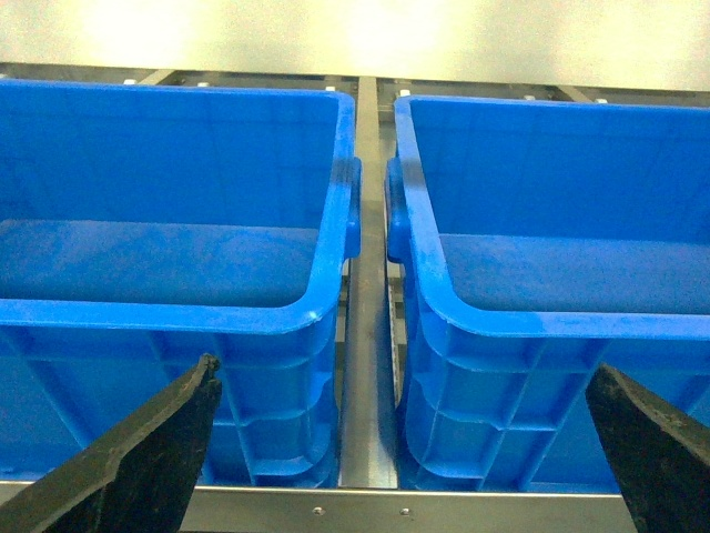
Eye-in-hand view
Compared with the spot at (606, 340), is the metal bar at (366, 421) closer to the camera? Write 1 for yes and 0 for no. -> 0
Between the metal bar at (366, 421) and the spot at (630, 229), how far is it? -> about 40.4 cm
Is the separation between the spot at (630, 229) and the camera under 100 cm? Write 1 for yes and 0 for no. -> 1
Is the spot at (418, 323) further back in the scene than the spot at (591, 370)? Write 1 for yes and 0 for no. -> 1
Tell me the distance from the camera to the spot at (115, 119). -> about 43.6 cm
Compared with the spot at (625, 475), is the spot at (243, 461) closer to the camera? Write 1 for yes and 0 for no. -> 0
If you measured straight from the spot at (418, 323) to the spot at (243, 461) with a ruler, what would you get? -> about 13.3 cm
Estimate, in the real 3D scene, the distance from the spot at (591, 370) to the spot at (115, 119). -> about 46.3 cm
